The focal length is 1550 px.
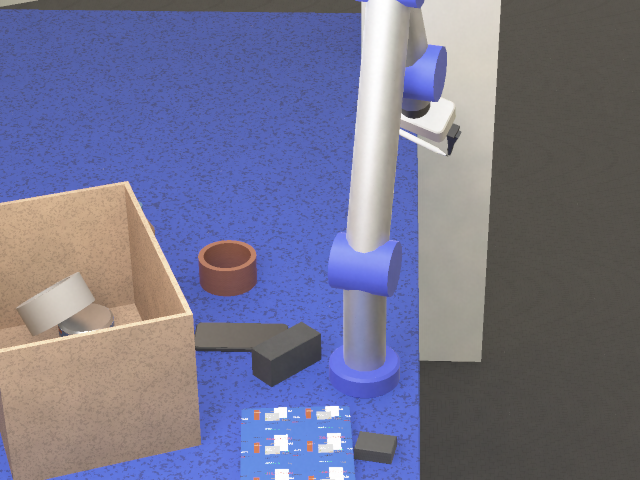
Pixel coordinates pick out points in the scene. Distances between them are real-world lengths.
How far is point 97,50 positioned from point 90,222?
1.003 meters

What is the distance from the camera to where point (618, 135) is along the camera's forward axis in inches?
180.50

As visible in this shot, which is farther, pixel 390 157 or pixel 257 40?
pixel 257 40

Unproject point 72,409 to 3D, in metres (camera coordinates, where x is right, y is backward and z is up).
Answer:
(-0.328, -2.056, -0.225)

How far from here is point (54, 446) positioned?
2076 millimetres

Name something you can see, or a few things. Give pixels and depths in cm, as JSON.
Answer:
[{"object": "phone", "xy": [234, 335], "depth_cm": 236.8}, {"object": "block", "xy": [375, 447], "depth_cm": 211.7}]

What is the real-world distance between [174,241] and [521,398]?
118.8cm

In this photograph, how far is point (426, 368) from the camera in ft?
11.841

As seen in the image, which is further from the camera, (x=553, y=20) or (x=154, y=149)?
(x=553, y=20)

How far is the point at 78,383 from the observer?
203.8 cm

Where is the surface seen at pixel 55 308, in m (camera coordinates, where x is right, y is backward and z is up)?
(-0.385, -2.258, -0.100)

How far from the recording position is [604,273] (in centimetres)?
394.7

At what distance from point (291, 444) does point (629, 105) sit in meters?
2.883

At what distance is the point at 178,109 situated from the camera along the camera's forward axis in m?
3.039

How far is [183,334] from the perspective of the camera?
205.4 cm

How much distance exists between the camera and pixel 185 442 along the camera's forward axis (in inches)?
84.52

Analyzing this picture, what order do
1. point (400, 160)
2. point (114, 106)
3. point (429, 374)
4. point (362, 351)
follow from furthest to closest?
1. point (429, 374)
2. point (114, 106)
3. point (400, 160)
4. point (362, 351)

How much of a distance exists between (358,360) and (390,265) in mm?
172
